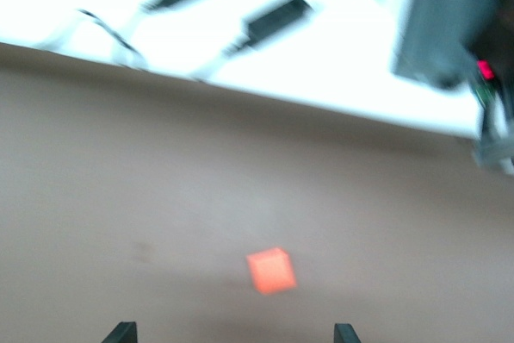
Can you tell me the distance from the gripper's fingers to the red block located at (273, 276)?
Approximately 0.297 m.
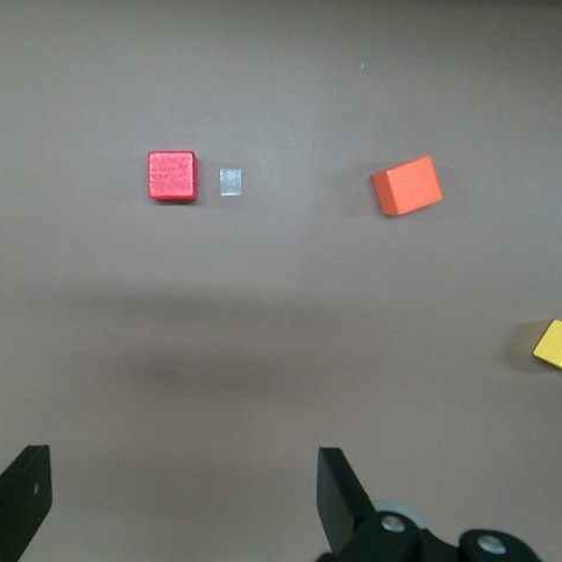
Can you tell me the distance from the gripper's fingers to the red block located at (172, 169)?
Approximately 0.376 m.
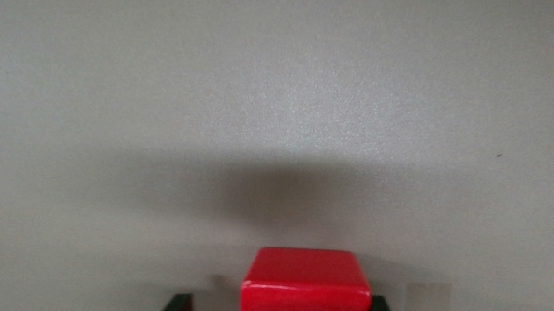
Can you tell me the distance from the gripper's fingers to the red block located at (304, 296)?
Approximately 0.032 m.
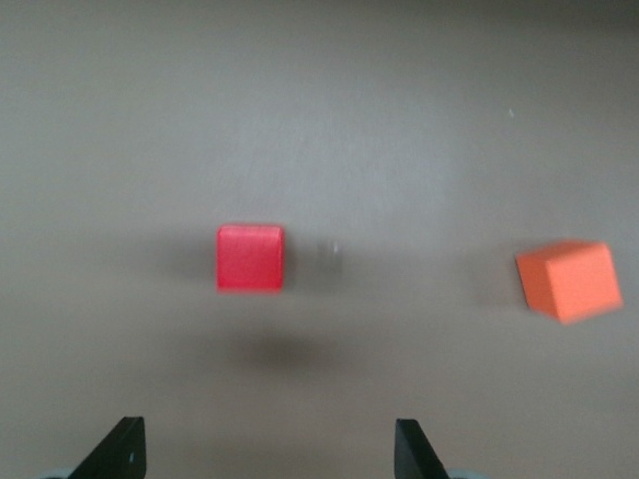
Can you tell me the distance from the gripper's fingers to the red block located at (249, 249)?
Approximately 0.187 m.
